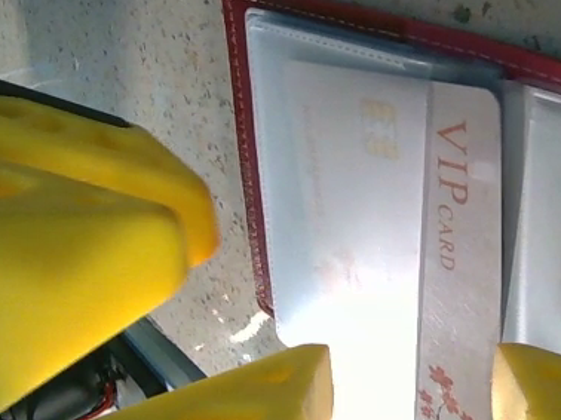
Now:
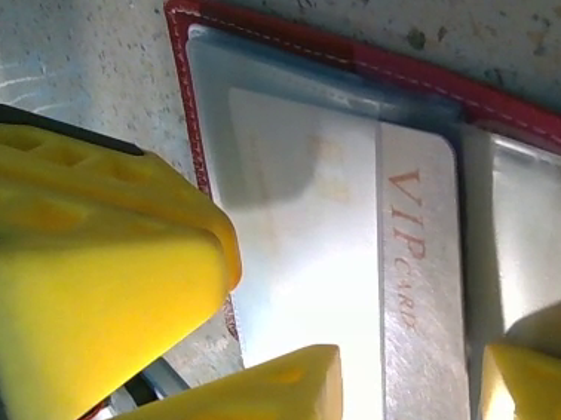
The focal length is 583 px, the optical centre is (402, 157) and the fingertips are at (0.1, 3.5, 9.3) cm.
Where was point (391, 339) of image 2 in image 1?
[429, 284]
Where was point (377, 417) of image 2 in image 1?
[411, 365]
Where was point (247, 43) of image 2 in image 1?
[304, 23]
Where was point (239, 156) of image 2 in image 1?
[291, 125]
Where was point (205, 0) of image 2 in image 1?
out of view
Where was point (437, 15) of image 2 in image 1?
out of view
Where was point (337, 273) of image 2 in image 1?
[381, 225]
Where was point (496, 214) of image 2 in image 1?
[533, 159]
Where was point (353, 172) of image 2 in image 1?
[403, 130]
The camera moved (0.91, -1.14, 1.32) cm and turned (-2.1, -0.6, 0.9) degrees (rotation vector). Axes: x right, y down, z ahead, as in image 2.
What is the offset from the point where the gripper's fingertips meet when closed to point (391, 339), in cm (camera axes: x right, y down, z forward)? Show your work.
In image 1: (429, 284)
Lens distortion: small
Corrected for the turn = (429, 284) rotated by (2.1, 0.6, -0.9) degrees = (437, 261)
Shift in y = 261 - 339 = -78 px
Pixels from centre = 261 - 157 = 104 px
Depth = (focal length × move down - pixels from centre × move ahead) / shift = (583 × (-1.14) - 104 × 1.32) / (-78) = (-664.62 - 137.28) / (-78) = -801.9 / (-78) = 10.3 cm
Right of the camera = (x - centre x) × depth / focal length = (391 - 402) × 10.3 / 583 = -0.2 cm
Down from the camera = (y - centre y) × depth / focal length = (339 - 157) × 10.3 / 583 = 3.2 cm
From the fingertips = (right, down, depth) - fingertips = (-0.2, 3.2, 10.3) - (0.1, 3.5, 9.3) = (-0.3, -0.3, 1.0) cm
Between the fingers? maybe
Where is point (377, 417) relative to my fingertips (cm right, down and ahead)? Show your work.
In image 1: (411, 365)
Lens distortion: small
Corrected for the turn = (411, 365) rotated by (2.1, 0.6, -0.9) degrees = (420, 341)
Shift in y = 341 - 417 = -76 px
Pixels from centre = 341 - 157 = 184 px
Depth = (focal length × move down - pixels from centre × move ahead) / shift = (583 × (-1.14) - 184 × 1.32) / (-76) = (-664.62 - 242.88) / (-76) = -907.5 / (-76) = 11.9 cm
Right of the camera = (x - centre x) × depth / focal length = (377 - 402) × 11.9 / 583 = -0.5 cm
Down from the camera = (y - centre y) × depth / focal length = (417 - 157) × 11.9 / 583 = 5.3 cm
From the fingertips = (right, down, depth) - fingertips = (-0.5, 5.3, 11.9) - (0.1, 3.5, 9.3) = (-0.6, 1.8, 2.6) cm
Between the fingers? no
